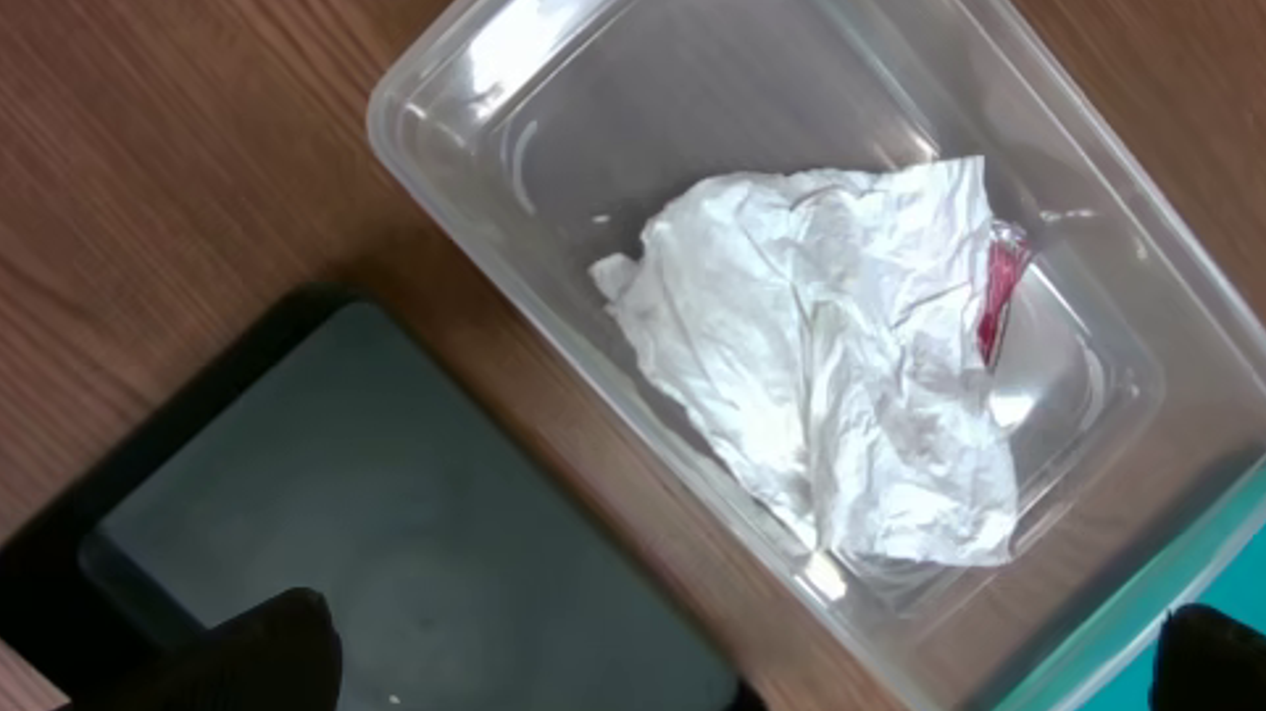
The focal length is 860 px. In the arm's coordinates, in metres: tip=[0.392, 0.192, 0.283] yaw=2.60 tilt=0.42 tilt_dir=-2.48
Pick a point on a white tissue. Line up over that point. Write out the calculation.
White tissue: pixel (796, 298)
Spot straight below the gripper: (649, 386)
Offset right in the picture ≈ 0.058 m
Offset up in the picture ≈ 0.034 m
Picture right, in the arm's axes = (cos(yaw), sin(yaw)) = (cos(2.60), sin(2.60)) = (-0.857, 0.516)
Picture up, in the arm's axes = (-sin(yaw), cos(yaw)) = (-0.516, -0.857)
Move = offset right · picture right + offset up · picture up = 0.058 · (-0.857, 0.516) + 0.034 · (-0.516, -0.857) = (-0.067, 0.001) m
Target = tip + move = (0.392, 0.192) + (-0.067, 0.001) = (0.325, 0.193) m
Distance to move = √((-0.067)² + 0.001²) = 0.067 m
Lined up before moving (within 0.02 m)? 0.067 ≥ 0.02, so no
